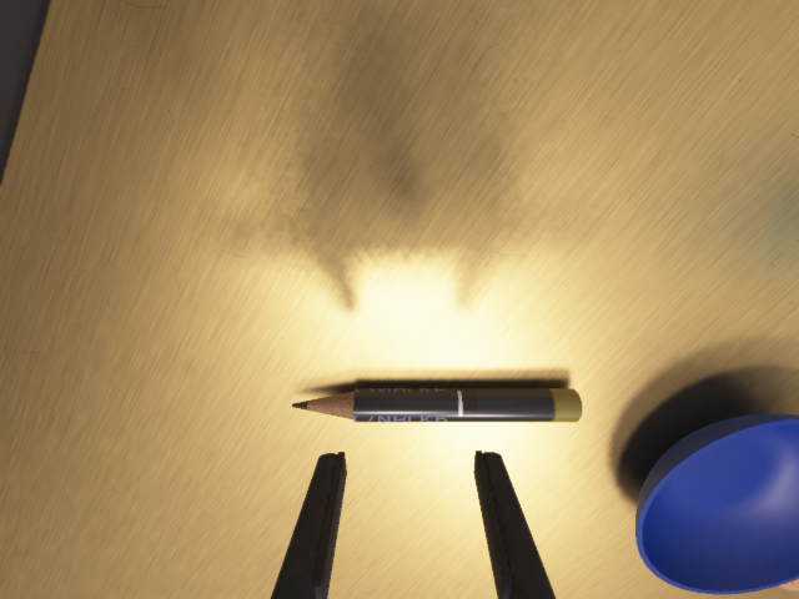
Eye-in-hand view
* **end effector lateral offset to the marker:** Right 0.8 in.
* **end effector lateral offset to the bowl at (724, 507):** Right 7.5 in.
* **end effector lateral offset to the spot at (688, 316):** Right 5.4 in.
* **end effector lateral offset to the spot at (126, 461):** Left 6.3 in.
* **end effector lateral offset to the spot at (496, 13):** Right 1.2 in.
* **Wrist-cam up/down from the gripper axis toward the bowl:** Down.
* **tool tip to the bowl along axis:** 2.8 in.
